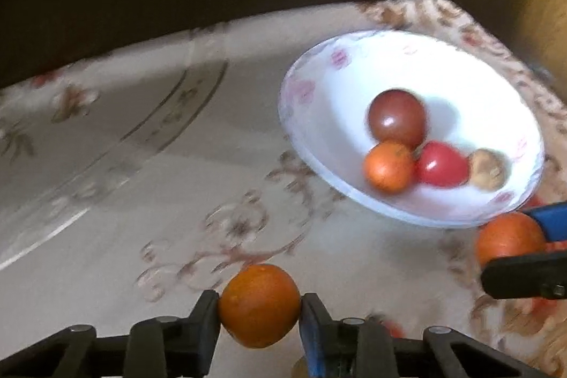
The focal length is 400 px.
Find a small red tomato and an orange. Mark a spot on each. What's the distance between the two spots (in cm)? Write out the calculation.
Small red tomato: pixel (442, 166), depth: about 21.9 cm
Orange: pixel (261, 301), depth: about 14.4 cm
Offset across the image: about 12.3 cm
Depth offset = 21.9 - 14.4 = 7.5 cm
Total distance = sqrt(offset across the image^2 + depth offset^2) = sqrt(12.3^2 + 7.5^2) = 14.4 cm
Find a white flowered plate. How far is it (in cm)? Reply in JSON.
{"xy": [329, 88], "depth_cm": 28.1}
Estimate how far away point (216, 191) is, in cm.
24.7
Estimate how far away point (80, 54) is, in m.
0.30
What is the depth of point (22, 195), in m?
0.24
